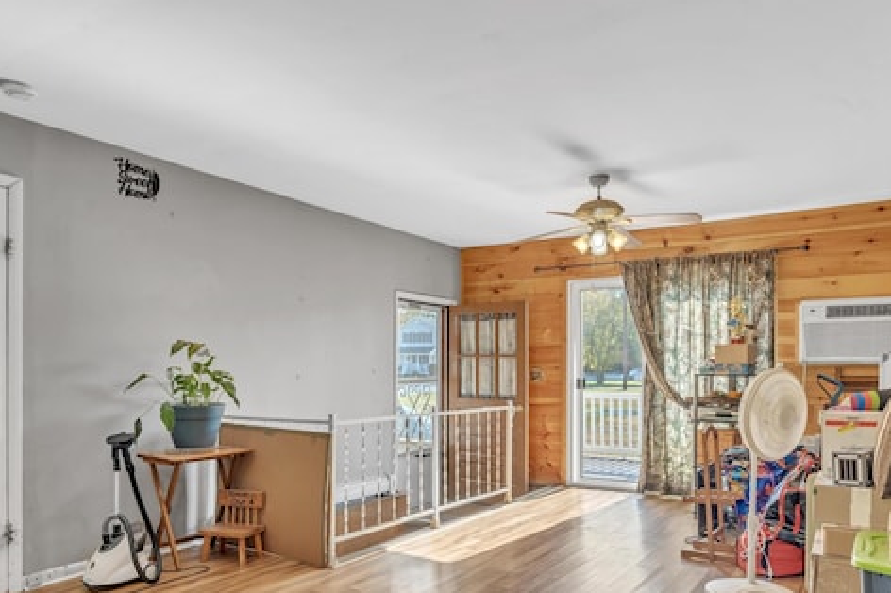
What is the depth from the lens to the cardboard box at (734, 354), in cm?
527.3
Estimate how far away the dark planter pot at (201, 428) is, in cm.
401.2
